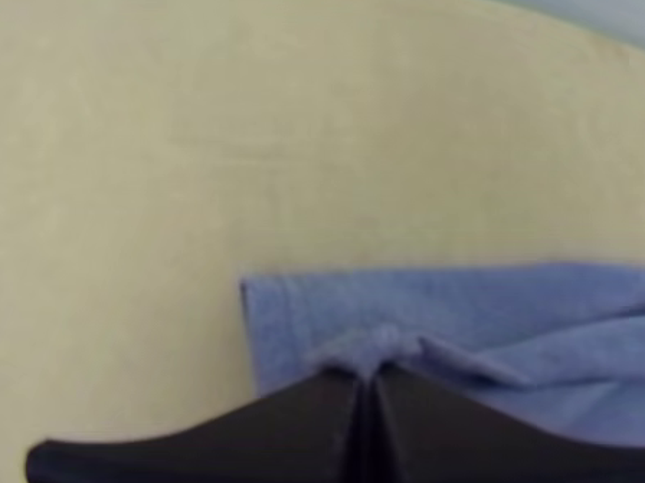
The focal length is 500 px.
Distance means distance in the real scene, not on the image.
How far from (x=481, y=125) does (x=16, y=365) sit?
0.274 meters

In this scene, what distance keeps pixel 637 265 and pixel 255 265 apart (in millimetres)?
235

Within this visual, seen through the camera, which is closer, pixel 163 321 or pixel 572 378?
pixel 163 321

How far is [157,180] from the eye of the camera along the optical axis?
223 mm

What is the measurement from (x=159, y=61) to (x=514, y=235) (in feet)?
0.702

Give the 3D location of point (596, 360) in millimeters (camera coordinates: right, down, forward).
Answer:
(145, 64, 230)

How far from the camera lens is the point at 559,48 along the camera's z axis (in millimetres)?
320

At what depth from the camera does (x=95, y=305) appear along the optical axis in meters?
0.200

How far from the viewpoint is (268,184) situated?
235mm

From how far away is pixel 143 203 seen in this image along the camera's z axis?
0.219m

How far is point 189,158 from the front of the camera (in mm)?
230

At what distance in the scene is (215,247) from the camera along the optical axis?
220mm

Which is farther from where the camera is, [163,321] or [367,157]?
[367,157]

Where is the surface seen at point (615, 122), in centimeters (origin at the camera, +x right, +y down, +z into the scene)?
(21.2, -8.8, 30.9)

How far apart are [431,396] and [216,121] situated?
0.645 ft

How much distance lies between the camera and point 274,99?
0.250 meters

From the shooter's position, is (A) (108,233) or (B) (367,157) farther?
(B) (367,157)
